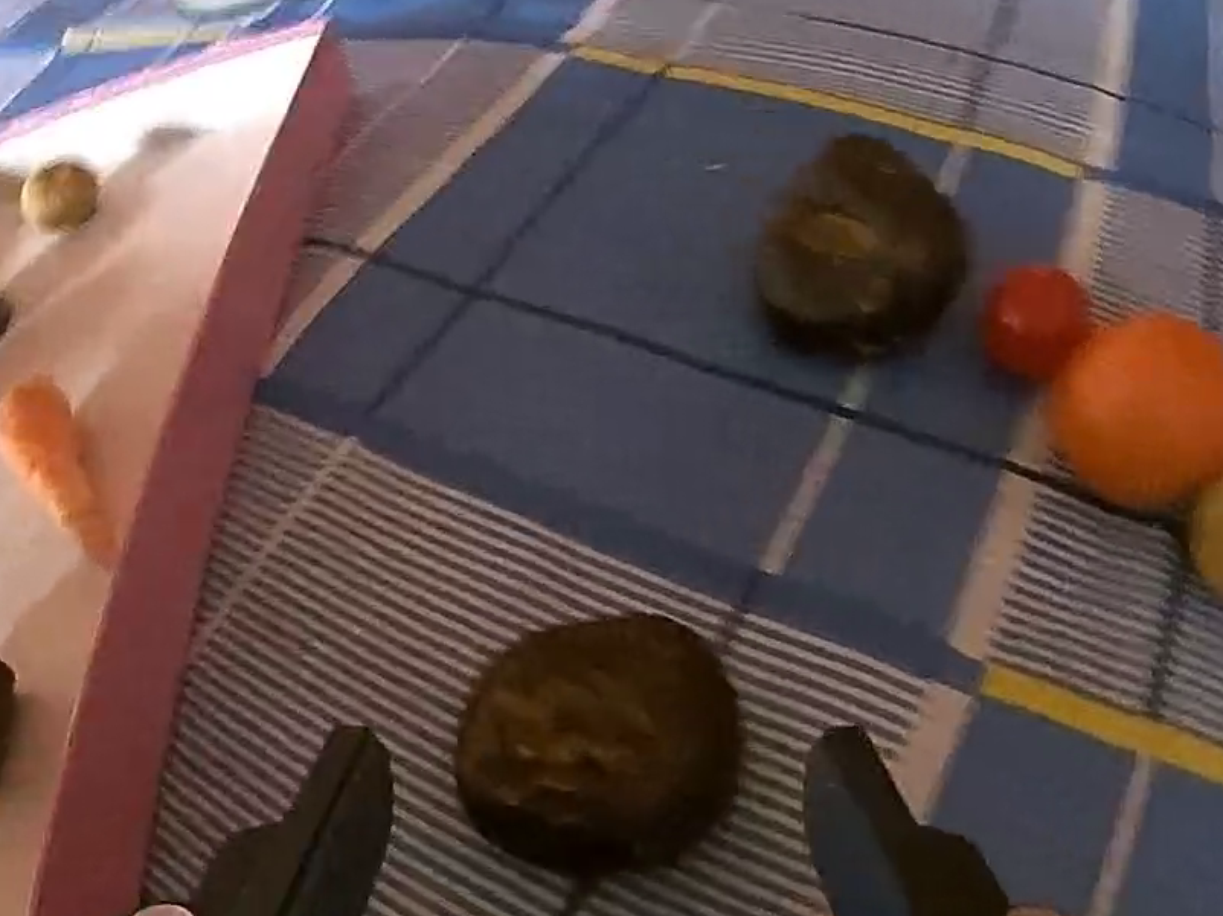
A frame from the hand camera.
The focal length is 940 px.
Question: Considering only the image's vertical axis, to reach the blurred dark fruit @ (598, 746), which way does the pink tray @ (191, 482) need to move?
Answer: down

Question: hey, in this photo is the blurred dark fruit @ (598, 746) on the left or right side of the pink tray @ (191, 482)?
Answer: right

Question: Given a maximum jaw aperture of 3cm, is the blurred dark fruit @ (598, 746) too wide to be grasped between the jaws? Answer yes or no.
Answer: yes

